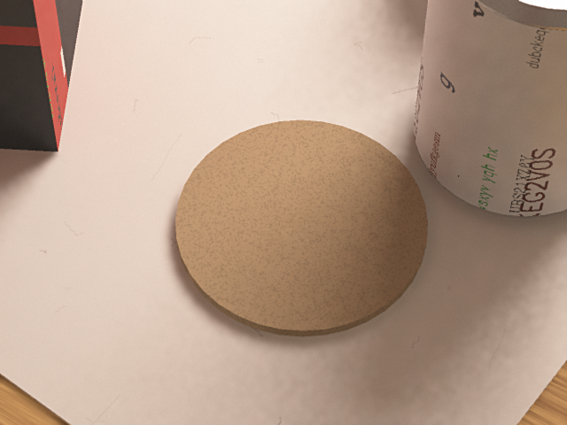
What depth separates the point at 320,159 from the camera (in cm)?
62.5

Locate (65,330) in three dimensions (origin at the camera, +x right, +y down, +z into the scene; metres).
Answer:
(-0.073, 0.039, 0.591)

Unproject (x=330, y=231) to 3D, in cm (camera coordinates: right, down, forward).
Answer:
(1.6, 0.7, 60.9)

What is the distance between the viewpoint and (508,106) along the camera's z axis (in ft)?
1.848

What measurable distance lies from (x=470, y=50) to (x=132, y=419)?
0.160 metres

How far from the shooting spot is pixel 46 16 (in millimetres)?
589

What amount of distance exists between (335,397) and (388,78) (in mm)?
134

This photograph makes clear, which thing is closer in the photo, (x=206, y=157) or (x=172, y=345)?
(x=172, y=345)

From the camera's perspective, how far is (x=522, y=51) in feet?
1.772

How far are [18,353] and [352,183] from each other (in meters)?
0.130

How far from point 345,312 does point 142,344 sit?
0.069 meters

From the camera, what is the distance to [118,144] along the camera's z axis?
63.3 centimetres

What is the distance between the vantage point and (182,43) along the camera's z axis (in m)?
0.659

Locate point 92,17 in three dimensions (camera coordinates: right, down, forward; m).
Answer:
(-0.072, -0.073, 0.666)

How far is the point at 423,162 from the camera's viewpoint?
2.068ft

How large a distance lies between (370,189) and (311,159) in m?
0.024

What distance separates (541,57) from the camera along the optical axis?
540 millimetres

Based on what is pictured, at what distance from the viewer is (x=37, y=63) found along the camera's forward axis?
588mm

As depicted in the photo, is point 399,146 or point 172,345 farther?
point 399,146

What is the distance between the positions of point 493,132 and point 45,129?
0.516 ft
